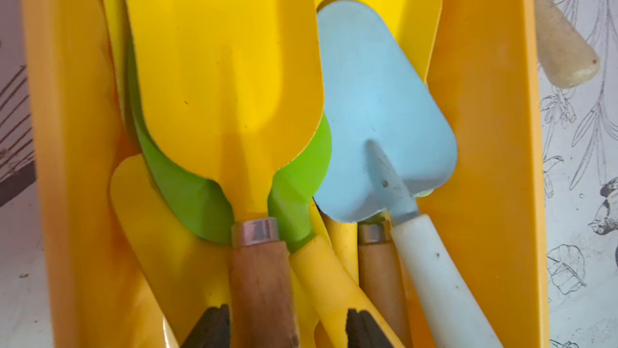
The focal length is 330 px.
Is nudging the light blue shovel at pixel 383,111 to the left in the camera frame the way to close the gap between it and the gripper?
Options: no | yes
Answer: yes
Suppose a detector swapped the horizontal pixel positions of the light blue shovel at pixel 383,111 and the yellow-bladed shovel at pixel 223,60, with x growing rightward. Would the x-value it gives the light blue shovel at pixel 383,111 be too small or too large?
Options: too large | too small
Answer: too small
